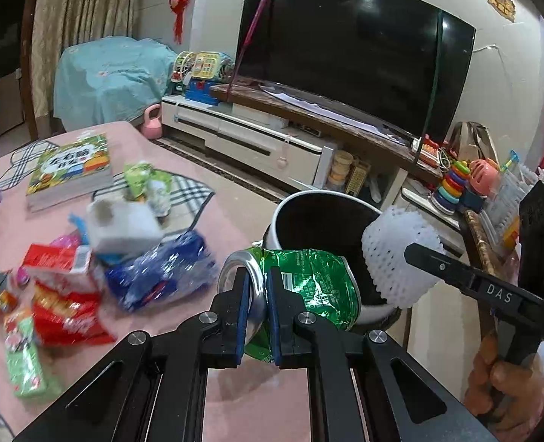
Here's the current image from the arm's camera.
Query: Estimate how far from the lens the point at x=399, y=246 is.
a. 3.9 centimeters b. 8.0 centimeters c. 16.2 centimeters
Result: c. 16.2 centimeters
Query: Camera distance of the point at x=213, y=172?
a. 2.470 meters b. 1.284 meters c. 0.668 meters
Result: b. 1.284 meters
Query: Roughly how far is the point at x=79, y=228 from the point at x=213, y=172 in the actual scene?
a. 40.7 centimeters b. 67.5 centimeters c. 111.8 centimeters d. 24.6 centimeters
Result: c. 111.8 centimeters
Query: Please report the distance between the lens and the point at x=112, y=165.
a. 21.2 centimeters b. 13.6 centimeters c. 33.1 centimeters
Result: c. 33.1 centimeters
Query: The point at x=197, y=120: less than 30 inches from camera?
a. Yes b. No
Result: b. No
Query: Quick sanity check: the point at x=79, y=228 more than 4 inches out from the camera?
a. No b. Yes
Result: b. Yes
